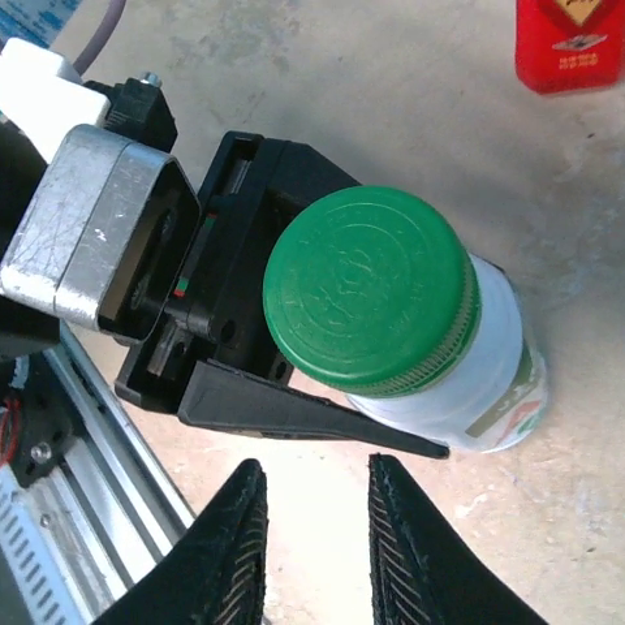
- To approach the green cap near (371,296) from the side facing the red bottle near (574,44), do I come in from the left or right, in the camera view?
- right
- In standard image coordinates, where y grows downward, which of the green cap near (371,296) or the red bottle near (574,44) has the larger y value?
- the green cap
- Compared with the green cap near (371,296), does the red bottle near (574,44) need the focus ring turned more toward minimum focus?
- no
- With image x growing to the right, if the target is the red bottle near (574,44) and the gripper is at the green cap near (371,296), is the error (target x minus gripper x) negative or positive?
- positive
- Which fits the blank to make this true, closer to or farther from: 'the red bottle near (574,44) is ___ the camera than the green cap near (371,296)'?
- farther from
